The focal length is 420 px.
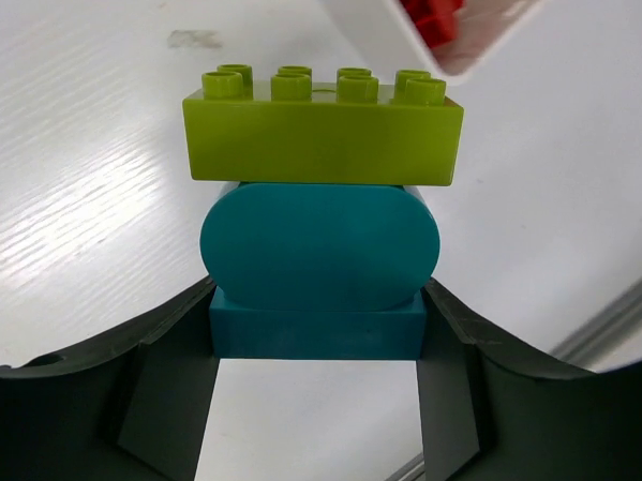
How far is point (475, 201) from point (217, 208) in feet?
0.90

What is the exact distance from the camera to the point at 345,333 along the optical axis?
0.12 meters

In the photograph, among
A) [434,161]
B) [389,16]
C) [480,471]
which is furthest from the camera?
[389,16]

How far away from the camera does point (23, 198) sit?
24.8 centimetres

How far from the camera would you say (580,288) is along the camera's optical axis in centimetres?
39.2

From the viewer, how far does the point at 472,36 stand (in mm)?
230

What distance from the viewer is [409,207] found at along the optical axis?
106 millimetres

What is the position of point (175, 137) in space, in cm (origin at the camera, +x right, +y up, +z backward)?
(-9.0, 6.4, -26.2)

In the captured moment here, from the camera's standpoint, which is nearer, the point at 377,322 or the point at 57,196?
the point at 377,322

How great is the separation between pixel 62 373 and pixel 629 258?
47.9cm

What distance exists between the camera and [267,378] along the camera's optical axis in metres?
0.32

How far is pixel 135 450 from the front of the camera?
0.272 ft

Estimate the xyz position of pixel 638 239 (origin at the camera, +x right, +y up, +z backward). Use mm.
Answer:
(308, 1, -397)

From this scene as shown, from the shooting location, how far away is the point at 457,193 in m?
0.33

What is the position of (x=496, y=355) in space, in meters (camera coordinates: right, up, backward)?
(0.033, -0.022, -0.078)

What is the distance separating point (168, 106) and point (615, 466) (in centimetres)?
26.8

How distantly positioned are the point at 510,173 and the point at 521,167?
0.036 ft

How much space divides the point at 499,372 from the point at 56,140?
10.53 inches

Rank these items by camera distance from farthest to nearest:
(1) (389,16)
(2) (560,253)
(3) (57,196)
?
(2) (560,253) → (3) (57,196) → (1) (389,16)

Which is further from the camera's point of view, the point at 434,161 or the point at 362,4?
the point at 362,4

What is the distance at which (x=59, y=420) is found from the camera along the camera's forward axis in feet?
0.20

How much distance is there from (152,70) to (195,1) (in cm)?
4.7
